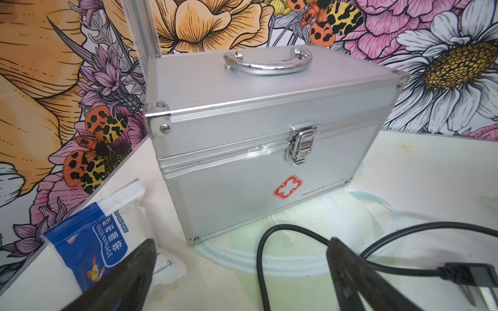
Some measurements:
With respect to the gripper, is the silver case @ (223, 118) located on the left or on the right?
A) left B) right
A

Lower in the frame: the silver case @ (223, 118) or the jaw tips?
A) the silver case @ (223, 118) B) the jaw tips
B

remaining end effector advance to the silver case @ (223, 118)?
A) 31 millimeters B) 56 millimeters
B

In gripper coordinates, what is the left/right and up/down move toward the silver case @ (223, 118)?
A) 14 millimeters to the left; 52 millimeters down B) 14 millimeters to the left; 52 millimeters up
B

